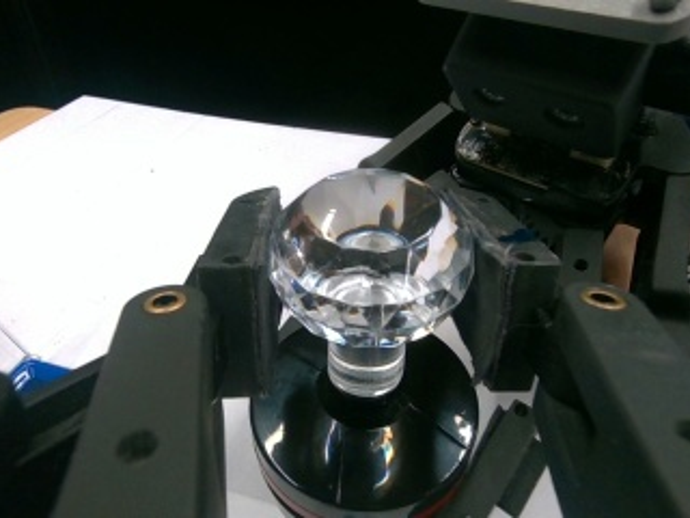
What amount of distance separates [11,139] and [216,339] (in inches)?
18.94

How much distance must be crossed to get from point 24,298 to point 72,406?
0.256m

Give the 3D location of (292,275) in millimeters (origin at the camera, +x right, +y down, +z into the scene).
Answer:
(-10, 3, 88)

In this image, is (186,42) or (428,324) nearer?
(428,324)

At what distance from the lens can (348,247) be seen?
0.285 ft

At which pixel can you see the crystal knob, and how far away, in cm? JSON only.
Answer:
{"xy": [369, 268], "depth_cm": 8.5}

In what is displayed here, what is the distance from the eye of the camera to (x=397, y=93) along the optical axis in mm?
790

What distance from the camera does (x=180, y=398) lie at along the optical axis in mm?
57

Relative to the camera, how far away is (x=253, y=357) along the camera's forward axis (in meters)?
0.084

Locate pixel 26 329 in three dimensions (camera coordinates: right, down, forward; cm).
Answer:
(-17.9, 4.0, 25.9)

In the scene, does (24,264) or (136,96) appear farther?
(136,96)

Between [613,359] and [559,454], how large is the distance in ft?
0.063

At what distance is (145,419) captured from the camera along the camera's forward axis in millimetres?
53

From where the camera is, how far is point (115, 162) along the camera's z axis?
413 millimetres

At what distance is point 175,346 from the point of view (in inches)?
2.60

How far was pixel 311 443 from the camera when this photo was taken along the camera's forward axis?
4.31 inches

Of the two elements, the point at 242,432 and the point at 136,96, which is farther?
the point at 136,96

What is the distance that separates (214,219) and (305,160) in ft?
0.386
